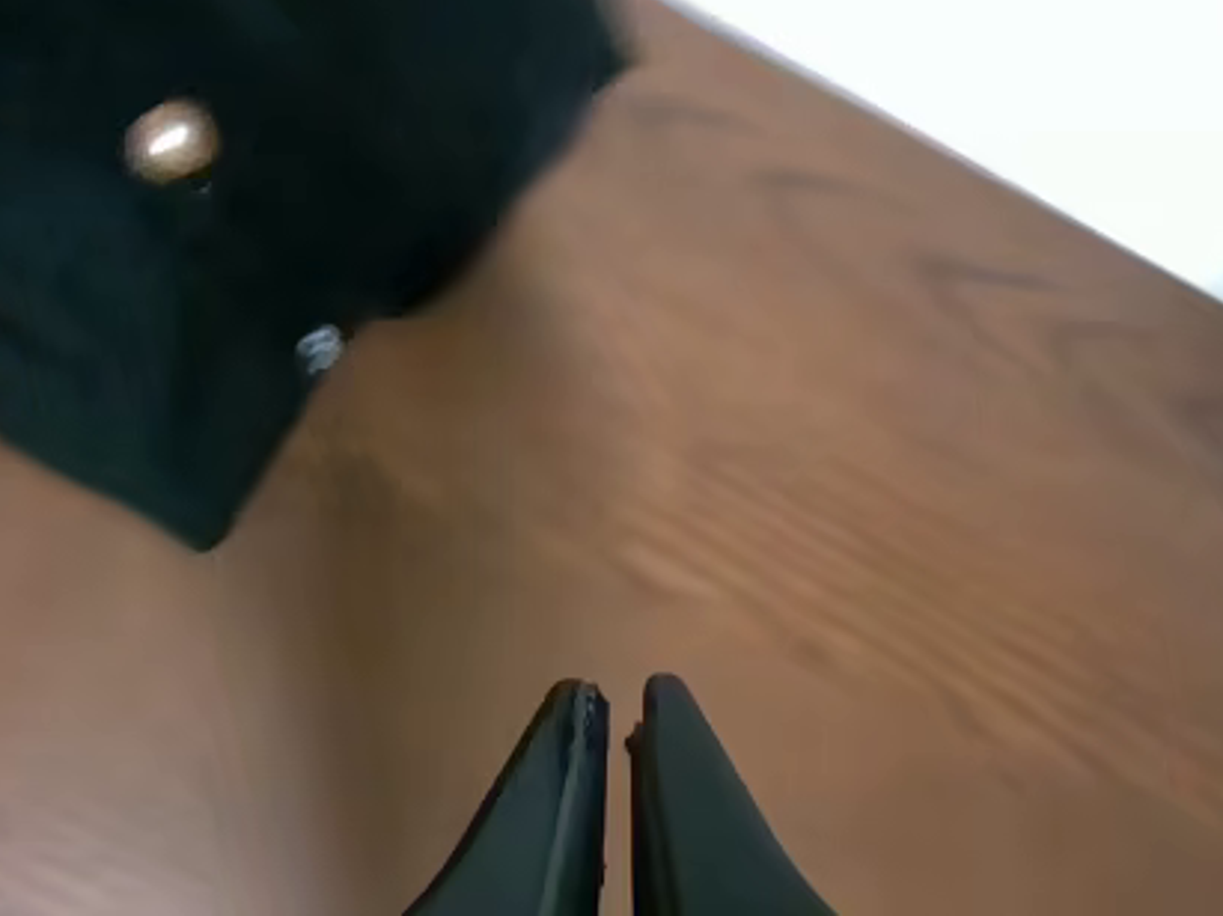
Set the gripper width for the small round brass-coloured button at (171, 144): how wide is it (centimetres)? Reply in plain English.

In reality, the small round brass-coloured button at (171, 144) is 3.8 cm wide.

